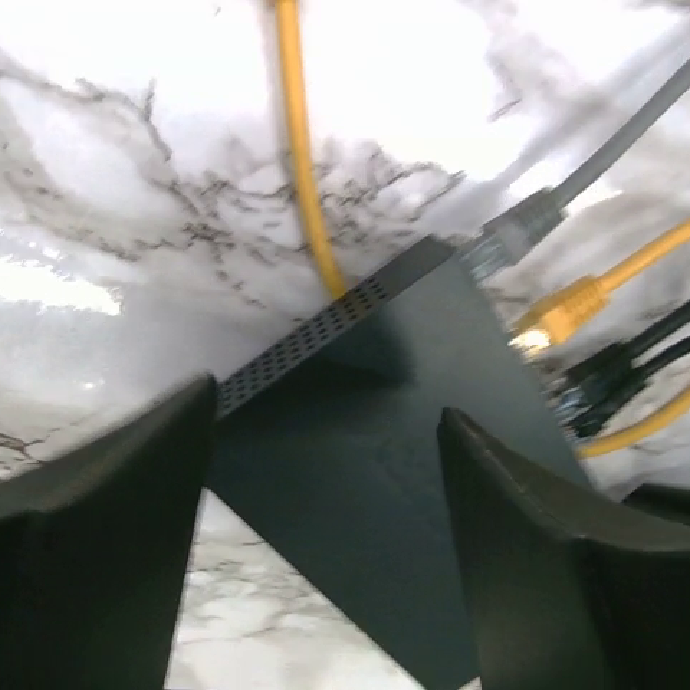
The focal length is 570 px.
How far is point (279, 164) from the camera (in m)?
0.17
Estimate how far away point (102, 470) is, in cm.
9.6
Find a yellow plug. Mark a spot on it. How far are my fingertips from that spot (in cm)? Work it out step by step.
Where the fingertips would meet: at (323, 423), depth ≈ 14.9 cm
Yellow plug: at (559, 315), depth ≈ 17.4 cm
Ahead = object depth - fingertip depth = 17.4 - 14.9 = 2.5 cm
Right of the fingertips ≈ 7.2 cm
Down from the fingertips ≈ -3.0 cm
Distance = sqrt(ahead^2 + right^2 + down^2) = sqrt(2.5^2 + 7.2^2 + (-3.0)^2) = 8.2 cm
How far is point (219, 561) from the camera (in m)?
0.21
